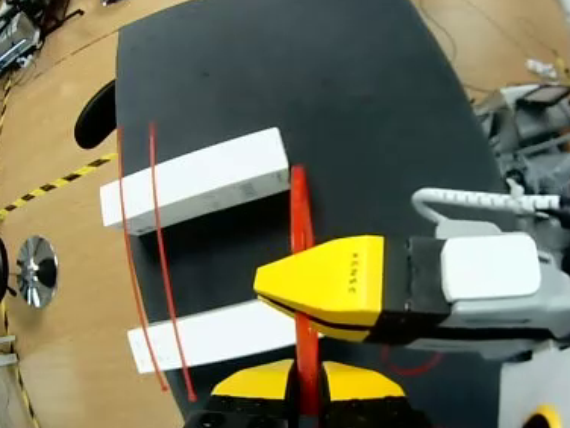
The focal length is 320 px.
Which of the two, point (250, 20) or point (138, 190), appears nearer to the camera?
point (138, 190)

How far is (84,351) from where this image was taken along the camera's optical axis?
4.089 ft

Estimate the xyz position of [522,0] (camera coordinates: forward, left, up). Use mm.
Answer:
(1567, -1787, 1713)

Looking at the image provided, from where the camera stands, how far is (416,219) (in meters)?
0.51

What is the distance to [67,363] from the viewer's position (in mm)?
1238

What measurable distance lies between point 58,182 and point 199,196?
1.49 m

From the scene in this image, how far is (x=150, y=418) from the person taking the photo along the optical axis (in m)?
1.17

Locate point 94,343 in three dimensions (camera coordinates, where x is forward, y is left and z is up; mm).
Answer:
(1250, 923, -601)

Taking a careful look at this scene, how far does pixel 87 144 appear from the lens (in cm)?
78.1

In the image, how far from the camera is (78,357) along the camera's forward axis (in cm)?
124.2

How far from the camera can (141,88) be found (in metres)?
0.58

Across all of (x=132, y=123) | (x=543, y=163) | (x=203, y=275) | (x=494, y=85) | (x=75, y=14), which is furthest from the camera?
(x=75, y=14)

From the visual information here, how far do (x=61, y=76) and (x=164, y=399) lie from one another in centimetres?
195.8

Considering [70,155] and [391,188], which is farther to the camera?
[70,155]

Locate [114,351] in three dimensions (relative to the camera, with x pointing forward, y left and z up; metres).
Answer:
(1.238, 0.802, -0.618)

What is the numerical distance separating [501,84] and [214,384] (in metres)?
1.95

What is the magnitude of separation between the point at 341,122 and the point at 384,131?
7.7 centimetres

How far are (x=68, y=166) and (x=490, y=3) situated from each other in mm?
2846

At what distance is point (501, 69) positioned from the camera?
144.7 centimetres

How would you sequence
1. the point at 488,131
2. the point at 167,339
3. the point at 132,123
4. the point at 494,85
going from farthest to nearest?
the point at 494,85 → the point at 488,131 → the point at 132,123 → the point at 167,339

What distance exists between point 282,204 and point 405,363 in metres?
0.33

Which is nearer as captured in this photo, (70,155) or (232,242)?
(232,242)

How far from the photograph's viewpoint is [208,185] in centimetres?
41.7
